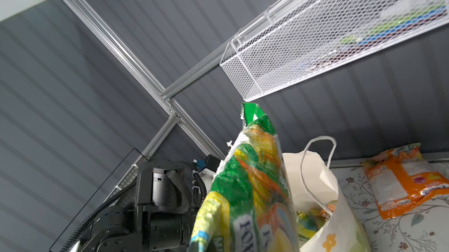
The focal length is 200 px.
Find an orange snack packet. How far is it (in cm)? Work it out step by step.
Location: (406, 181)
Opposite edges: (396, 147), (420, 204)
Size in the image = sqrt((420 - 396)**2 + (204 - 147)**2) = 62 px
True size ~ 13.2 cm
Distance from the camera = focal length * true size / size in the image = 200 * 13.2 / 62 = 42.6 cm
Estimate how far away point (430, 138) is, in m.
0.467
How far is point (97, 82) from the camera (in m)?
0.715
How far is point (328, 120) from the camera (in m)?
0.565
